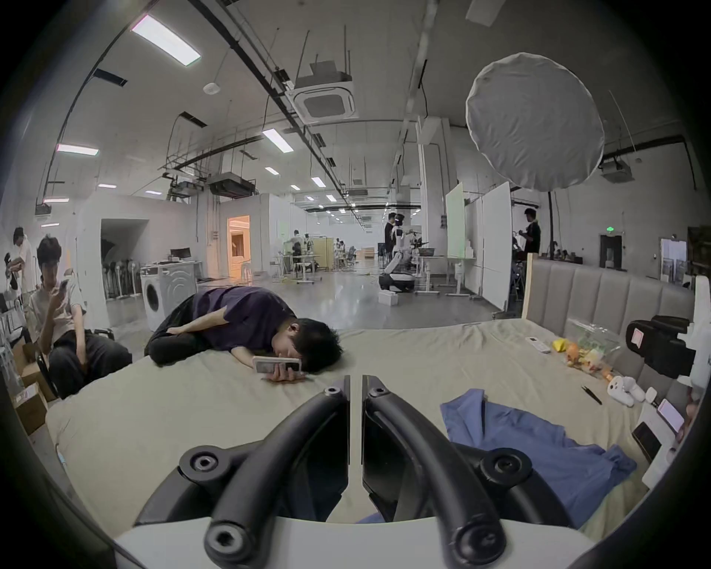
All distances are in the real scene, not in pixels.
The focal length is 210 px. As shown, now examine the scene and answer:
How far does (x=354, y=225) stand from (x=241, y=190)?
419.3 cm

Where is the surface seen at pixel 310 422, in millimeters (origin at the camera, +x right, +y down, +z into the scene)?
(-17, 52, 67)

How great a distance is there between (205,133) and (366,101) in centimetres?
474.8

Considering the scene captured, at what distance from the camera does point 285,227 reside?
24.002 feet

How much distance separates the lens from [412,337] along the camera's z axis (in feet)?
3.031

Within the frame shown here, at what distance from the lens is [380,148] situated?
6244mm

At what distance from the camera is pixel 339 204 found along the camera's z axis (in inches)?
297.93

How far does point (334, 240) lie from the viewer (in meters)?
7.122

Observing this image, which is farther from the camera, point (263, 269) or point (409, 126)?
point (263, 269)

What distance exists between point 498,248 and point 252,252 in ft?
23.084

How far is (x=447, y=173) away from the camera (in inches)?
210.49

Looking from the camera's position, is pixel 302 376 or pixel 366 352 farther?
pixel 366 352

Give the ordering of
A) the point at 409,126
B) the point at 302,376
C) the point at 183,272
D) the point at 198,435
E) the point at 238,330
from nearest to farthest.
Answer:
the point at 198,435, the point at 302,376, the point at 238,330, the point at 183,272, the point at 409,126

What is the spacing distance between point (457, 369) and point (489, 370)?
0.380 ft

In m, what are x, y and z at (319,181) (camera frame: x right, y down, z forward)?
(-1.329, -3.820, 7.104)

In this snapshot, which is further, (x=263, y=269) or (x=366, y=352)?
(x=263, y=269)

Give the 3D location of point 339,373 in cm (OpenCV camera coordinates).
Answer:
(-5.6, 29.2, 65.7)

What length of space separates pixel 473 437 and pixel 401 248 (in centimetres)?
386.1

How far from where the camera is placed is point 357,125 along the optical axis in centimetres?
542.4

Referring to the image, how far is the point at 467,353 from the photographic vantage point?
71.9 cm

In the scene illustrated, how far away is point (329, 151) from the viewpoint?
21.628 feet

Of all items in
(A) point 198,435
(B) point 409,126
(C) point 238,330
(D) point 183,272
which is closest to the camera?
(A) point 198,435

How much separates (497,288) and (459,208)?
72.84 inches
